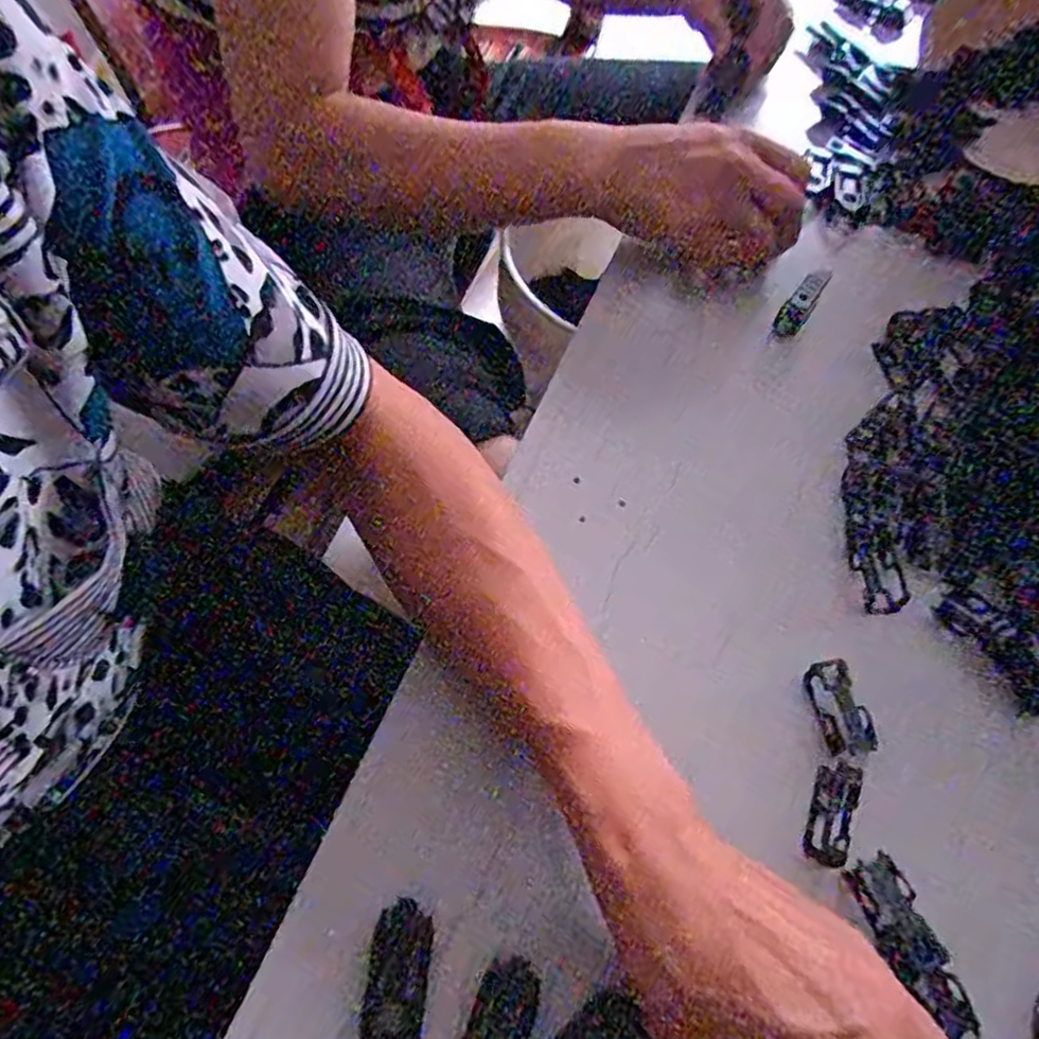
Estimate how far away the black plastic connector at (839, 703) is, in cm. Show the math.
Edges: (822, 661), (858, 758)
Real size ≈ 4.7 cm
Size in the image = √((858 − 822)² + (758 − 661)²) = 103 px
Focal length ≈ 700 px
Distance from the camera = focal length × real size ÷ size in the image = 700 × 4.7 ÷ 103 = 31.9 cm
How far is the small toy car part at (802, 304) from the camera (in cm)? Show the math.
Edges: (824, 270), (777, 337)
Real size ≈ 5.0 cm
Size in the image = √((824 − 777)² + (337 − 270)²) = 82 px
Distance from the camera = focal length × real size ÷ size in the image = 700 × 5.0 ÷ 82 = 42.7 cm
